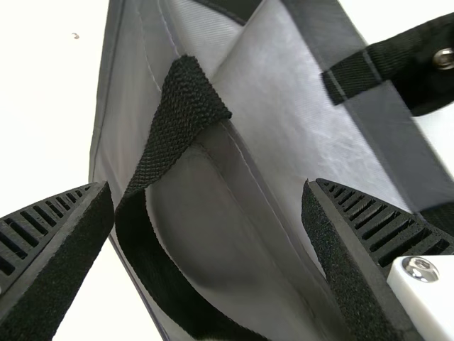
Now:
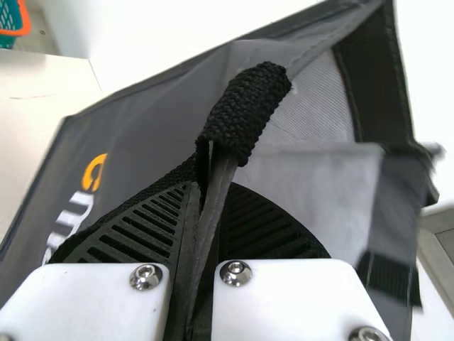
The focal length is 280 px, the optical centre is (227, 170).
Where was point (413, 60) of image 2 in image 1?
out of view
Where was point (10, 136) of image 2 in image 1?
out of view
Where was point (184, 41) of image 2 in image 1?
out of view
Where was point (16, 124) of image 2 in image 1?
out of view
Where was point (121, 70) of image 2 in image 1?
out of view
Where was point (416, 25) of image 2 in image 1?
out of view
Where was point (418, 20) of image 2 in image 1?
out of view
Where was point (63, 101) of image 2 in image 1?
[17, 20]
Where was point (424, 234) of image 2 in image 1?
out of view
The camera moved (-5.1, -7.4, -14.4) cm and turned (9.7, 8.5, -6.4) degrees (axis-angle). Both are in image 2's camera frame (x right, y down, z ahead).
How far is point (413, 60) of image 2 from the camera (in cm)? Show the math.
Match in image 1: out of view, so can't triangulate
Depth ≈ 39.7 cm
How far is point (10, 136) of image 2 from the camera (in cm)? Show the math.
Match in image 1: out of view, so can't triangulate
Depth ≈ 51.9 cm
